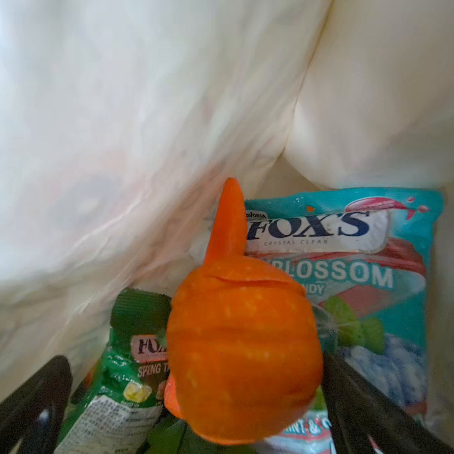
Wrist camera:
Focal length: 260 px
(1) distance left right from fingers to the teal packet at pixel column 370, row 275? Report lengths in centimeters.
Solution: right by 9.5 centimeters
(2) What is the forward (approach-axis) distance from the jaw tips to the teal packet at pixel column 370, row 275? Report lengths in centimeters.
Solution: around 4.6 centimeters
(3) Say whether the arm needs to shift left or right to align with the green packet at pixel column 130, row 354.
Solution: left
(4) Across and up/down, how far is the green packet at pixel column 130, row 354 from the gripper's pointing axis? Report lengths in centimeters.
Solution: left by 3.2 centimeters, down by 3.3 centimeters
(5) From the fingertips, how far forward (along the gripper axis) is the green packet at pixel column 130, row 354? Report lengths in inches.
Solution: around 1.3 inches
